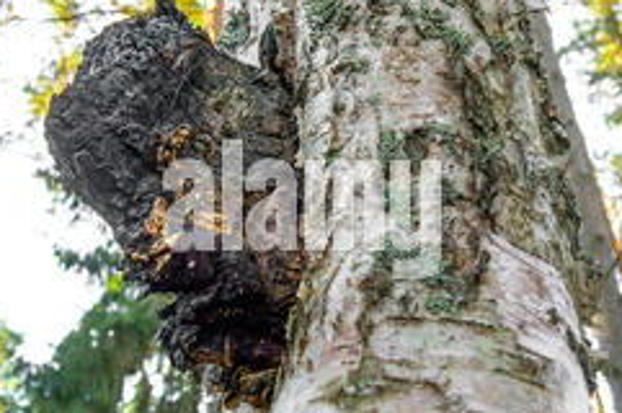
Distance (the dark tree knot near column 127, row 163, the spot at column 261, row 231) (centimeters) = 12.2
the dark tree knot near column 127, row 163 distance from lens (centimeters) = 68.9
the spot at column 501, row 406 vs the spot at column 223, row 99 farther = spot at column 223, row 99
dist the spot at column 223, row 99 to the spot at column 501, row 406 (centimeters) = 31.4
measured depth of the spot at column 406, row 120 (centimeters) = 64.7
